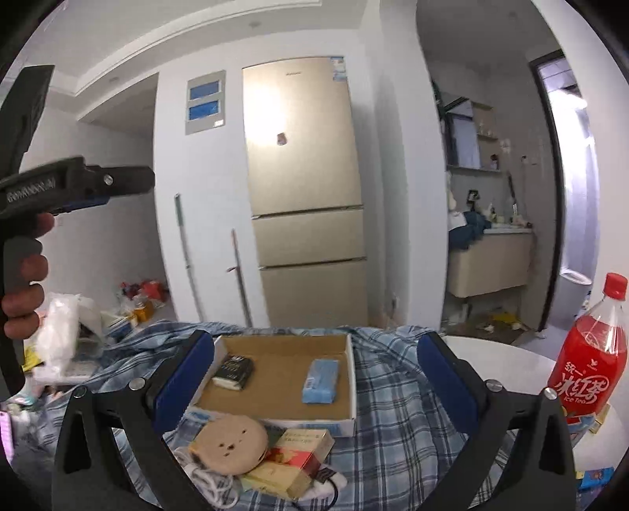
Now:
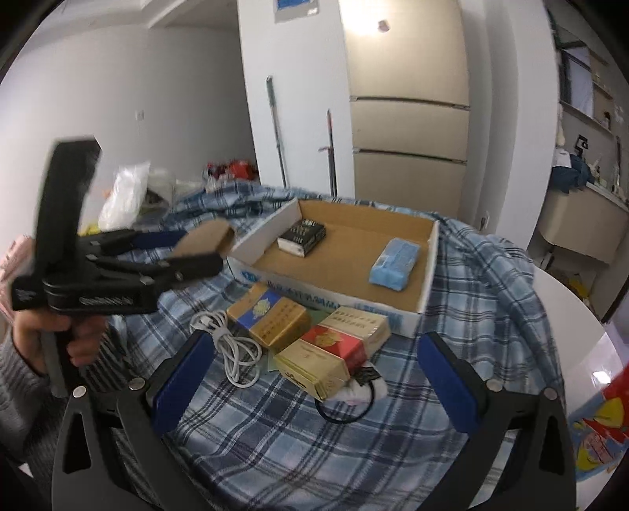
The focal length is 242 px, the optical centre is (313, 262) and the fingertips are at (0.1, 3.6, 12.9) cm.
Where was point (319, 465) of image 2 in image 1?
out of view
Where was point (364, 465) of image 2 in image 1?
out of view
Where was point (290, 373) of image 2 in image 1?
[262, 486]
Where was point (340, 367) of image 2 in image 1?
[301, 474]
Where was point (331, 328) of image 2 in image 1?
[284, 447]
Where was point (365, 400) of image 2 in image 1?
[331, 492]
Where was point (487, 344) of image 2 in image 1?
[419, 418]
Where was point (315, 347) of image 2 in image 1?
[276, 464]
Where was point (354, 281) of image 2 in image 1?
[291, 404]
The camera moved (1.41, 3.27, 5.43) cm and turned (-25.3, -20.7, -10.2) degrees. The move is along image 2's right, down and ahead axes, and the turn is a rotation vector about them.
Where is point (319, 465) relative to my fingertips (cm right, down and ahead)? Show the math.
Same point in image 1: out of view, so can't triangulate
Depth ~ 13.7 cm
Right of the camera ~ 0.5 cm
Down from the camera ~ 15.7 cm
Offset = (right, down, depth) - fingertips = (0.5, 15.7, 13.7) - (0.1, 3.6, 12.9) = (0.4, 12.1, 0.8) cm
Between the fingers? no
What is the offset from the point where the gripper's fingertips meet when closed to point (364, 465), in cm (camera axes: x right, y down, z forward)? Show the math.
Same point in image 1: out of view, so can't triangulate
Depth ~ 12.9 cm
Right of the camera ~ 3.8 cm
Down from the camera ~ 15.0 cm
Offset = (right, down, depth) - fingertips = (3.8, 15.0, 12.9) - (0.1, 3.6, 12.9) = (3.7, 11.4, 0.0) cm
Between the fingers? no
